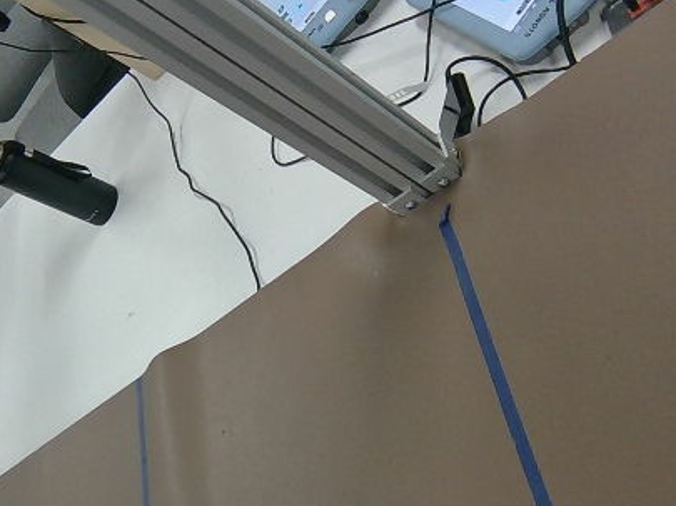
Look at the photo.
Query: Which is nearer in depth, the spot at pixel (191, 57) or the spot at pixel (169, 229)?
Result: The spot at pixel (191, 57).
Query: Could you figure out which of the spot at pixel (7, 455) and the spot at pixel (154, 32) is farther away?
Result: The spot at pixel (7, 455).
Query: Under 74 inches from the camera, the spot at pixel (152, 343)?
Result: Yes.
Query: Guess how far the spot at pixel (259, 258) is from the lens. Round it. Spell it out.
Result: Thirty-six inches.
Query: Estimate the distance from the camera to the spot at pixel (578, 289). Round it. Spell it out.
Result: Twenty inches.
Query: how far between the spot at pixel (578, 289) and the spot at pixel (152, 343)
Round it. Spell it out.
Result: Twenty-six inches.
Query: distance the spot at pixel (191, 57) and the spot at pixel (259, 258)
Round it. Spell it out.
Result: Nineteen inches.
